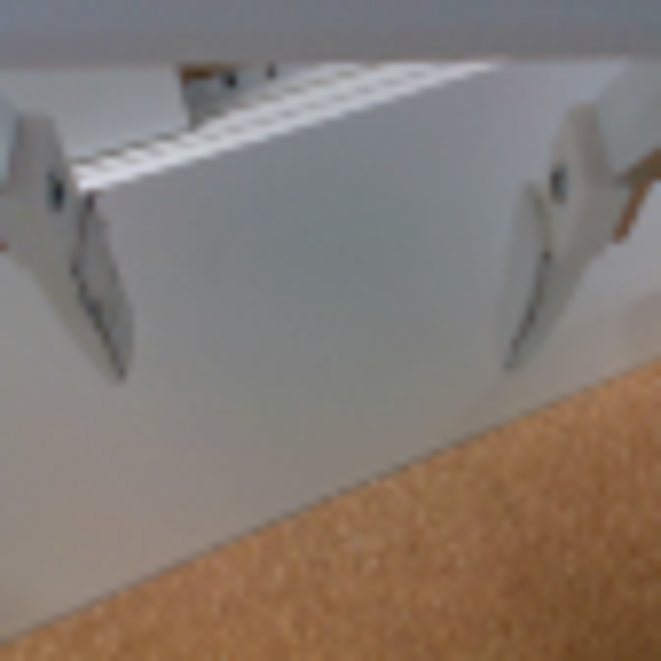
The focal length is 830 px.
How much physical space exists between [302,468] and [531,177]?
20.5 centimetres

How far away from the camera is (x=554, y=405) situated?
0.545 metres

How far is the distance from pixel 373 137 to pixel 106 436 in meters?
0.189

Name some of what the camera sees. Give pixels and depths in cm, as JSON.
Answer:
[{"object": "plain white wall", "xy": [334, 397], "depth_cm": 45.3}]

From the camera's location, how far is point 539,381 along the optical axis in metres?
0.528

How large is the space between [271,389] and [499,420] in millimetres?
177

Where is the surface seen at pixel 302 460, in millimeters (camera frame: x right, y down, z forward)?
(-20, 74, 473)

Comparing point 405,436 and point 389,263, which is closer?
point 389,263

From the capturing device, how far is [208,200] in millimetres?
346

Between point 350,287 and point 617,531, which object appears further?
point 617,531

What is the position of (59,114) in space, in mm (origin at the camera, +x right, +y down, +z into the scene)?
(-107, -84, 319)

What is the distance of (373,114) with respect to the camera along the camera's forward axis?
35.9cm

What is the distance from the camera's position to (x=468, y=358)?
48.4cm

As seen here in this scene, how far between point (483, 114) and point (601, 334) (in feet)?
0.661

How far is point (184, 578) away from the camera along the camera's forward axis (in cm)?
47.8

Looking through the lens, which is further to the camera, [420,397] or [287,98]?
[420,397]

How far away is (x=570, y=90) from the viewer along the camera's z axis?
399 mm

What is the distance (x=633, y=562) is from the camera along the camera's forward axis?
470 millimetres
